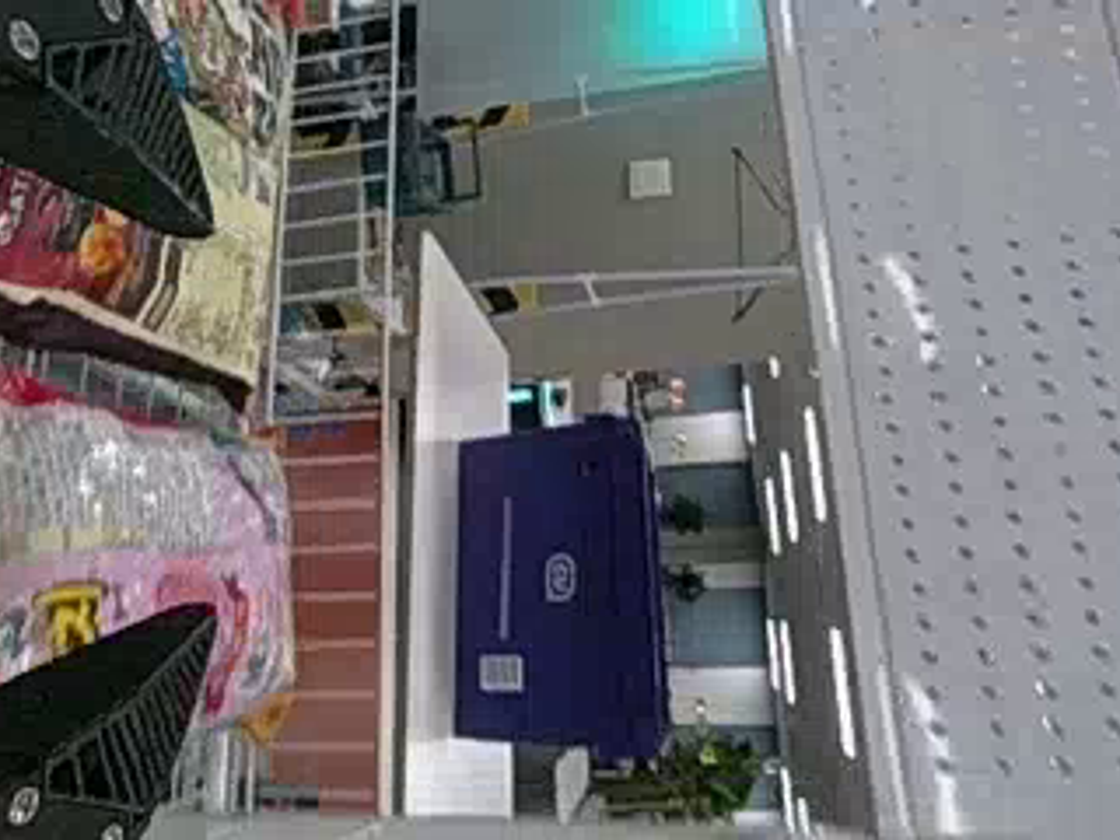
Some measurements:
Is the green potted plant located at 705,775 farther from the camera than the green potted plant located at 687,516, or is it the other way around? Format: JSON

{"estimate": "green potted plant located at 687,516"}

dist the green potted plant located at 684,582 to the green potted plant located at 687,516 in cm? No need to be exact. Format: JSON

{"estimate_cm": 110}

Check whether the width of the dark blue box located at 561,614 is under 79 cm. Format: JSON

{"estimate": true}

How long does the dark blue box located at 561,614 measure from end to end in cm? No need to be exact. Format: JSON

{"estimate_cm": 50}

